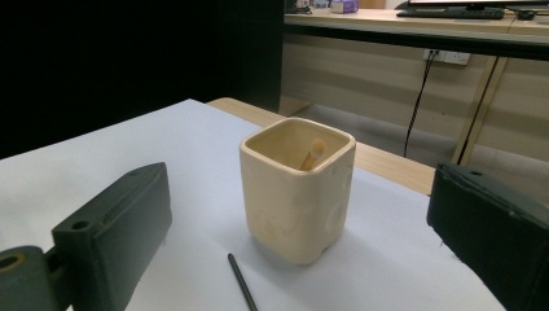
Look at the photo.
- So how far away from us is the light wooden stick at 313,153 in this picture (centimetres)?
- approximately 18.9 centimetres
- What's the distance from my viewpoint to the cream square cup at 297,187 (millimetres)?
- approximately 208 millimetres
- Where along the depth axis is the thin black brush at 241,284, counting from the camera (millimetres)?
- approximately 247 millimetres
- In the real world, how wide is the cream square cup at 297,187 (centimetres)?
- approximately 9.9 centimetres
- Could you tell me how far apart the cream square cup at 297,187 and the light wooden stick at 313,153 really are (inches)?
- approximately 1.3 inches
